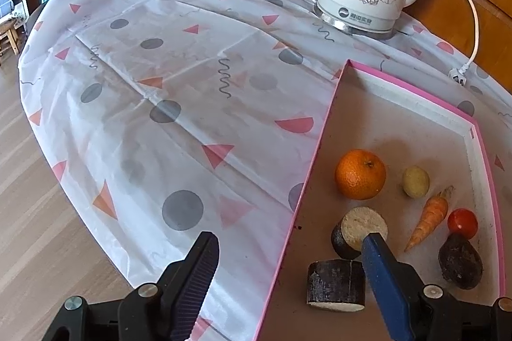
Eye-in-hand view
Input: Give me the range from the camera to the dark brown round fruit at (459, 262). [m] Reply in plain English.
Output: The z-distance from the camera to the dark brown round fruit at (459, 262) is 0.165 m.
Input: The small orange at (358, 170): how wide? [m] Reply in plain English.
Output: The small orange at (358, 170) measures 0.038 m across.
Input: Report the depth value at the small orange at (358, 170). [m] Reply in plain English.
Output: Seen from the camera, the small orange at (358, 170) lies at a depth of 0.190 m.
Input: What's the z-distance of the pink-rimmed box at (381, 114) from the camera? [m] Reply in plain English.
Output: Along the camera's viewing axis, the pink-rimmed box at (381, 114) is 0.285 m out.
